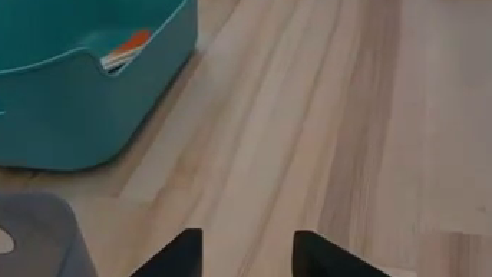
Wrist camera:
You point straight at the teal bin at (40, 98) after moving 10.0 cm left and 1.1 cm up.
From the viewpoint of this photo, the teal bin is 24.0 cm away.
